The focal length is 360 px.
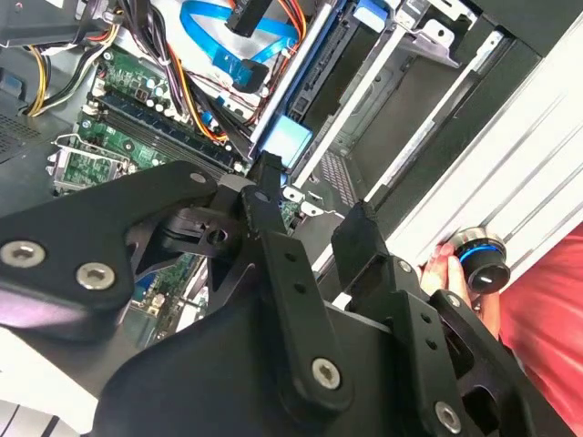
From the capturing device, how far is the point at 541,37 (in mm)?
173

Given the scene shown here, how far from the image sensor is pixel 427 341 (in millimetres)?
84

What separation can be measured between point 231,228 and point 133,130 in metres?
0.294

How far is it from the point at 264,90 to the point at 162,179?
204 mm

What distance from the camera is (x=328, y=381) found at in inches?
2.45

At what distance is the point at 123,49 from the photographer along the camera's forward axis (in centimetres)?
33.0

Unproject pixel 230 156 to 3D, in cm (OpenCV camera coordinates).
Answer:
(-5.8, -6.0, 36.0)

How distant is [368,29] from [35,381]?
20.1 centimetres

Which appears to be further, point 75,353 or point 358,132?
point 358,132

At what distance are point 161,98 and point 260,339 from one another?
32.0 cm

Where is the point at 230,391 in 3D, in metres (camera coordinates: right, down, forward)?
(-0.010, 0.029, 0.060)

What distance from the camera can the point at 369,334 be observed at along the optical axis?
0.086 m

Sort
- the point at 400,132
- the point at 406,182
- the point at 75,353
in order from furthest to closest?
the point at 400,132 > the point at 406,182 > the point at 75,353

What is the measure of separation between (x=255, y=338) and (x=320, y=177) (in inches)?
8.47

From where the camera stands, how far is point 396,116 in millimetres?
298

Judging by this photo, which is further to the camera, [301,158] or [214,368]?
[301,158]

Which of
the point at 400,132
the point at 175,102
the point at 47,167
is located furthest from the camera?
the point at 47,167

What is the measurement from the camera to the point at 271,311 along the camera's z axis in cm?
7.3

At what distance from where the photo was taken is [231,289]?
9.8 cm

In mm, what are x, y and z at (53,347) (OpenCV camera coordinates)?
(-39, 22, 59)

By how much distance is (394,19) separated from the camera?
0.608 feet

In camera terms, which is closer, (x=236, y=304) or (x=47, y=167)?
(x=236, y=304)

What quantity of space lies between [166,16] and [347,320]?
33.9cm
